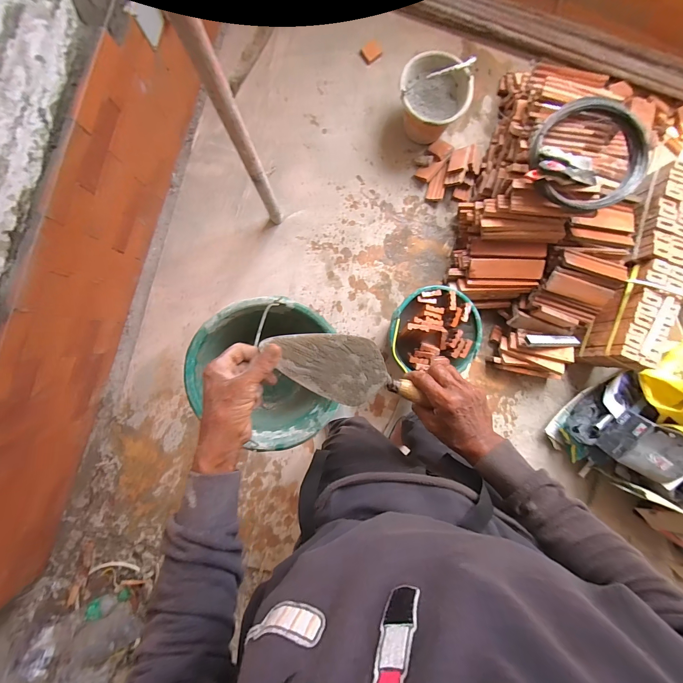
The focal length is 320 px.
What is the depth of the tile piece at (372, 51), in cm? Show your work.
Edge pixels: (362, 59), (380, 45)
Physical size ≈ 8.3 cm
Size in the image = √((380 - 362)² + (59 - 45)²) = 23 px
Depth = focal length × physical size / size in the image = 320 × 8.3 / 23 = 115.5 cm
